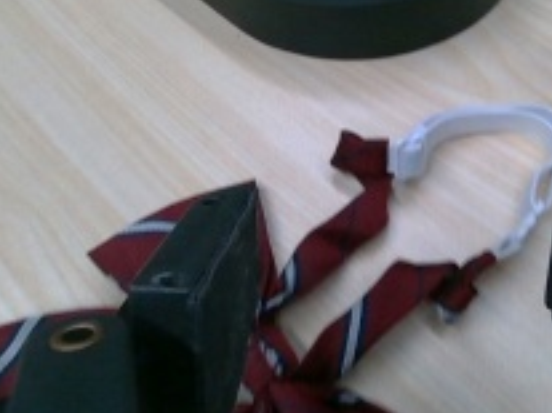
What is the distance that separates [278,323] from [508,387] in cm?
7.1

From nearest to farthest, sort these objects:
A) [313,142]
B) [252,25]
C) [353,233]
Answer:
1. [353,233]
2. [313,142]
3. [252,25]

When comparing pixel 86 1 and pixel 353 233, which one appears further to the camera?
pixel 86 1

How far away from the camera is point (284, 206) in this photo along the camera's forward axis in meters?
0.21

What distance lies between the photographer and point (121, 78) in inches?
9.78

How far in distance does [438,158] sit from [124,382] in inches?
6.52

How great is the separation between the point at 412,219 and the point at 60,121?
145 mm

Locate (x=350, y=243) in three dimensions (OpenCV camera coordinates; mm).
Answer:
(25, 12, 190)

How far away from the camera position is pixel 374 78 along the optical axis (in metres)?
0.23

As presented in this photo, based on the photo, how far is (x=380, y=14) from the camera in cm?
21.2

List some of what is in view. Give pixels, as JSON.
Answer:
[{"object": "bow tie", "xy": [337, 345]}]

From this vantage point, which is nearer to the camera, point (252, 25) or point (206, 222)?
point (206, 222)

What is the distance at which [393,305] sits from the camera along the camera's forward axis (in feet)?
0.55

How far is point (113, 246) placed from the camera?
0.19 meters

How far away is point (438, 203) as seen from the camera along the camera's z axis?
19.6 cm

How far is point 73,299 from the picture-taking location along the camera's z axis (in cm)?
20.2

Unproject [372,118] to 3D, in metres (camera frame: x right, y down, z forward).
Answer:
(0.037, -0.034, 0.219)
